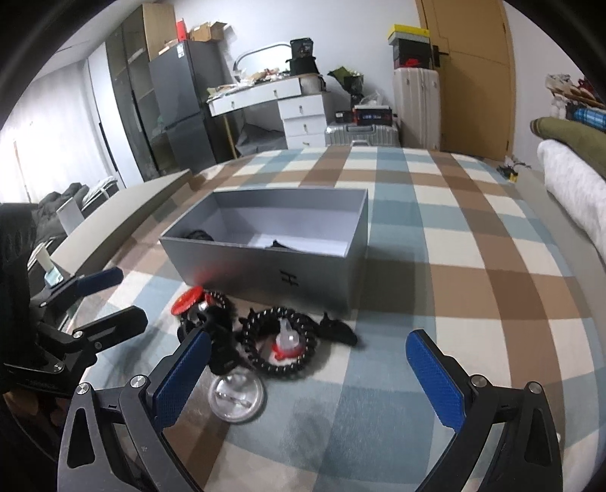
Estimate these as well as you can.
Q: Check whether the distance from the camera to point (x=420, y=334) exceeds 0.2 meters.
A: No.
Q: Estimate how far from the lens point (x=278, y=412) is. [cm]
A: Its depth is about 12.8 centimeters.
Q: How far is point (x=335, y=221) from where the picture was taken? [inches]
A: Somewhere near 9.1 inches.
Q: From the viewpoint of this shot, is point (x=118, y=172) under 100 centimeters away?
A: No.
